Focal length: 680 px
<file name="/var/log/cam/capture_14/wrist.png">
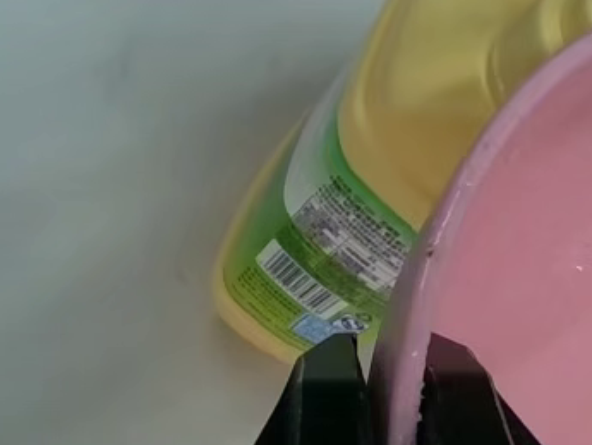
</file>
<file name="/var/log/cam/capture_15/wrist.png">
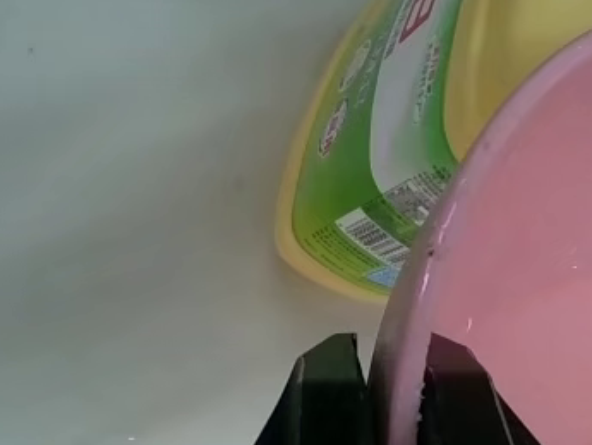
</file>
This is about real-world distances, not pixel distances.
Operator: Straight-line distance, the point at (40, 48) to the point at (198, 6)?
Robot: 71 mm
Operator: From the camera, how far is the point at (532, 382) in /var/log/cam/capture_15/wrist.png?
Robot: 123 mm
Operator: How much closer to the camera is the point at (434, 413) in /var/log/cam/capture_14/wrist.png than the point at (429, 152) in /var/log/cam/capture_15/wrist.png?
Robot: 108 mm
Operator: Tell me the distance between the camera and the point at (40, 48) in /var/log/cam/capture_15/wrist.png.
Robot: 288 mm
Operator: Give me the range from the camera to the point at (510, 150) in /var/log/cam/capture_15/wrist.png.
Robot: 80 mm
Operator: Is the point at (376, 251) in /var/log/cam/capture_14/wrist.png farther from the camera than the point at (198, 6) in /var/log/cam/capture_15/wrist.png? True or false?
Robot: False
